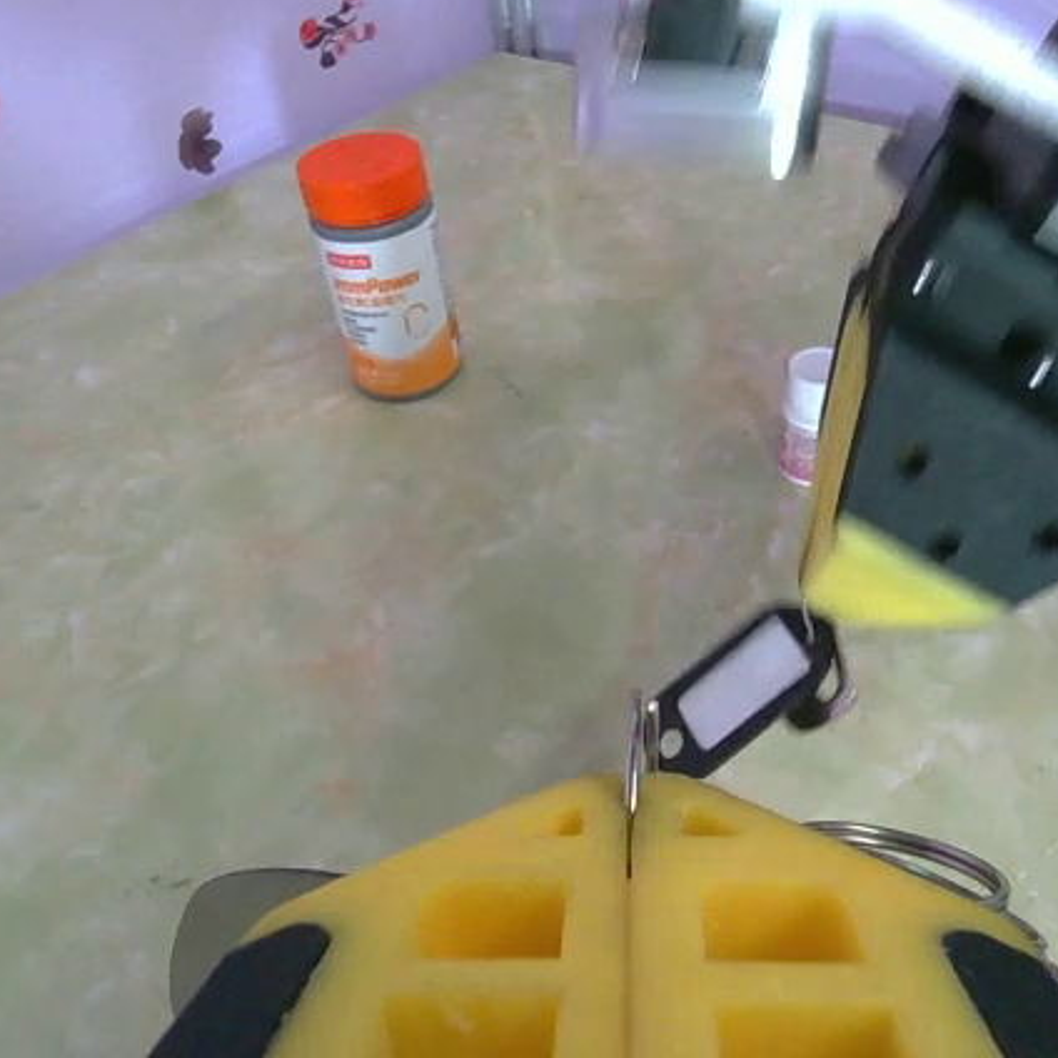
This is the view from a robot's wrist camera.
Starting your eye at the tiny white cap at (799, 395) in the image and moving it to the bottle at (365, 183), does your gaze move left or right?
left
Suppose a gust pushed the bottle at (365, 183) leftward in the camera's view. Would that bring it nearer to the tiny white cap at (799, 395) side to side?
no
